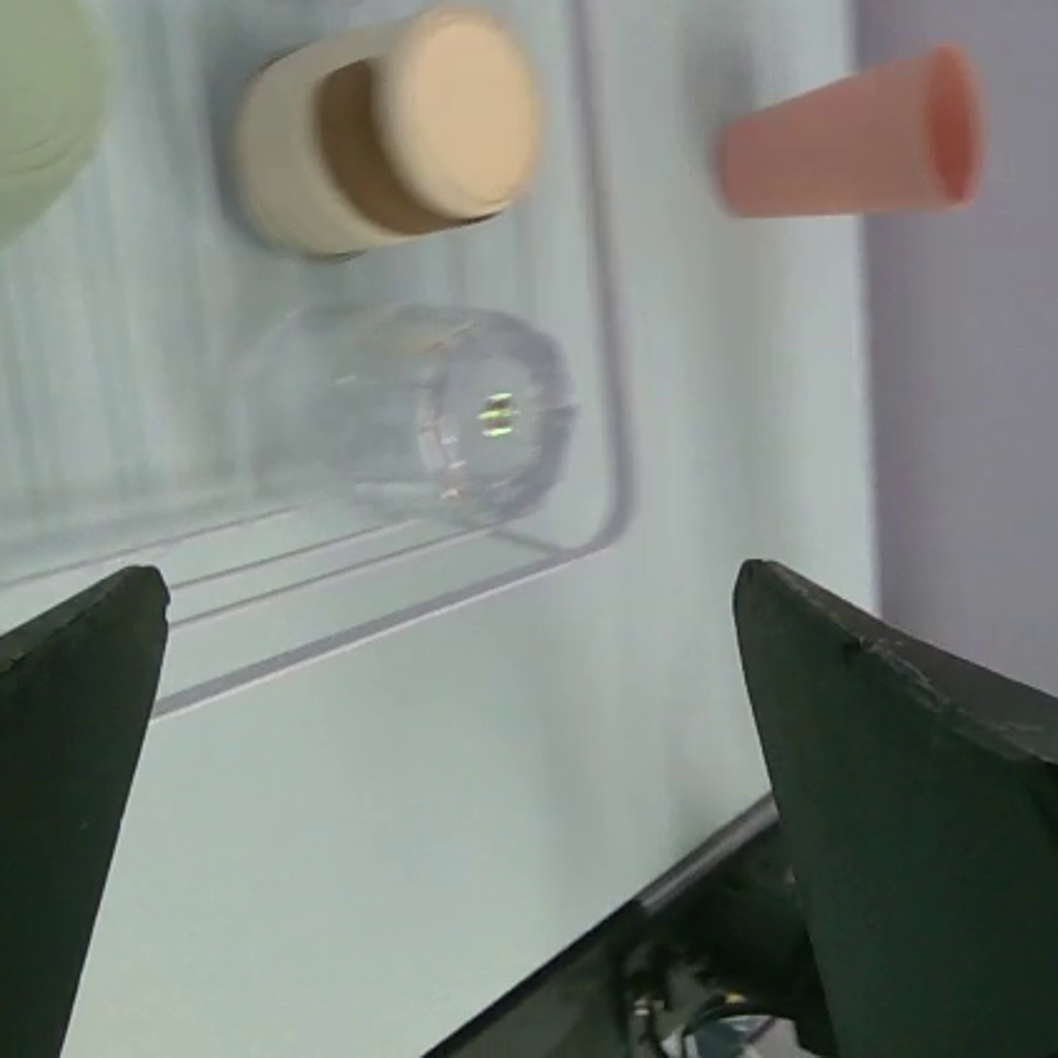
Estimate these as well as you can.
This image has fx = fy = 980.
### To slide the salmon-pink cup located at [888, 139] toward the tan-topped cup located at [387, 134], which way do I push it, left or right, from the camera's view?
A. left
B. right
A

### Wedging a spacer between the salmon-pink cup located at [888, 139] and the tan-topped cup located at [387, 134], should it be placed just right or left of the tan-topped cup located at [387, 134] in the image?
A. right
B. left
A

### If the salmon-pink cup located at [888, 139] and the tan-topped cup located at [387, 134] were towed in a line straight toward the camera, would the salmon-pink cup located at [888, 139] be in front?
A. no
B. yes
A

